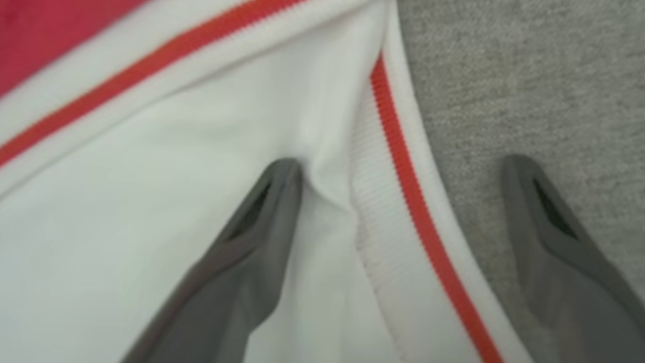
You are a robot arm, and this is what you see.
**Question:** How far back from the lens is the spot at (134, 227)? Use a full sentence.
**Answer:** The photo places the spot at (134, 227) at a depth of 105 mm.

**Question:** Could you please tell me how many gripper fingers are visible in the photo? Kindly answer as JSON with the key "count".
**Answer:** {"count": 2}

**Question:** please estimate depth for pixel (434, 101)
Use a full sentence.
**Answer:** In this image, the depth of pixel (434, 101) is roughly 93 mm.

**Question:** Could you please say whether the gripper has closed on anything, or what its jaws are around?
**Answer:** Not closed; open around the fabric's edge

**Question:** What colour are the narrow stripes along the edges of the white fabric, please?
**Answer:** Red

